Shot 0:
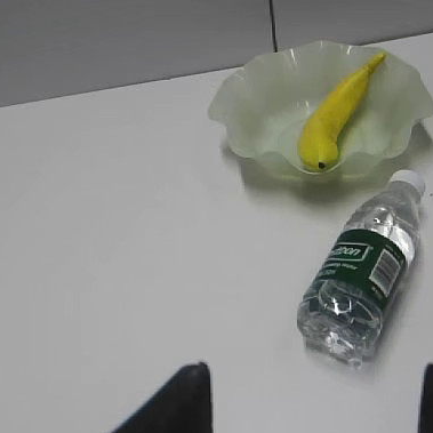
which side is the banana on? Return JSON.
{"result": "right"}
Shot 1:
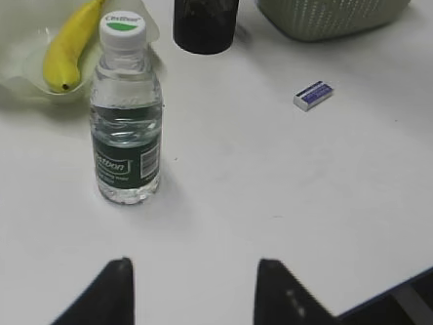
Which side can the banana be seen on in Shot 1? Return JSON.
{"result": "left"}
